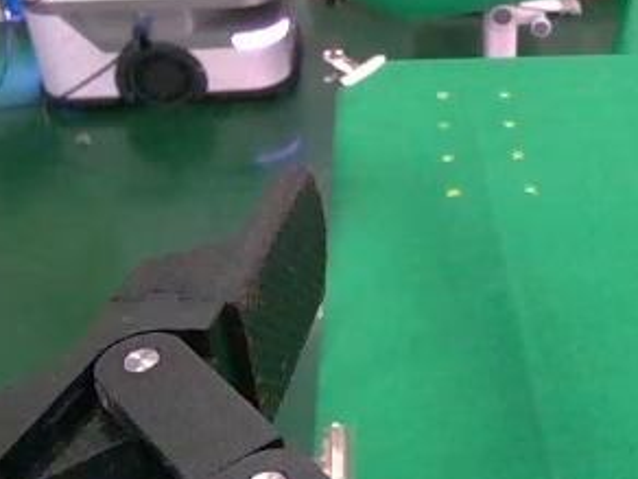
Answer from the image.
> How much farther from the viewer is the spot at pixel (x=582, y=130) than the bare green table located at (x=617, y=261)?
15.5 centimeters
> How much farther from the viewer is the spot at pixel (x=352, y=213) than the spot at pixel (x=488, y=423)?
18.8 centimeters
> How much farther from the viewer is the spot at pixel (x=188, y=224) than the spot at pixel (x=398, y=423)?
100.3 centimeters
